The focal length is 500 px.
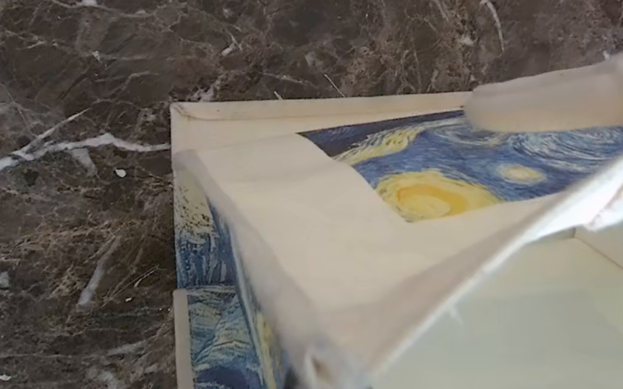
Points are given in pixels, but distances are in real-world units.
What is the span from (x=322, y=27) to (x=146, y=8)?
4.98 inches

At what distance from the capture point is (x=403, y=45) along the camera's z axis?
39.2cm

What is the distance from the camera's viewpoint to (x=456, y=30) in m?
0.409

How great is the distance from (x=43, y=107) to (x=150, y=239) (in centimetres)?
10.1

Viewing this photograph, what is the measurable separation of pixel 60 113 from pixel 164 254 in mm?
105

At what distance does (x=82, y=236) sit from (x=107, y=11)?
134 mm

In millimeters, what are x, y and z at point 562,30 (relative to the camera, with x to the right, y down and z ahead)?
(235, -145, 447)

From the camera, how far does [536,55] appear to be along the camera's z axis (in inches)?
17.23

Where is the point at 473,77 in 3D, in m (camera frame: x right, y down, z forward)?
(0.138, -0.094, 0.414)

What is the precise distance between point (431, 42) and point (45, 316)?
0.325 meters

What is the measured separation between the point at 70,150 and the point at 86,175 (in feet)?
0.056

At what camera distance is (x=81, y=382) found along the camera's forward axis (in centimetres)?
32.2

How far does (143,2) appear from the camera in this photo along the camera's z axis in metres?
0.325

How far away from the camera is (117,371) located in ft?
1.078

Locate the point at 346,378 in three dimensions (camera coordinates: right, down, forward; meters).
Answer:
(0.005, 0.023, 0.076)

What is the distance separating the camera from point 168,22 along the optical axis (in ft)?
1.086

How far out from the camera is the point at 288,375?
8.5 centimetres

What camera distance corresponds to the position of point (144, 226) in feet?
1.086
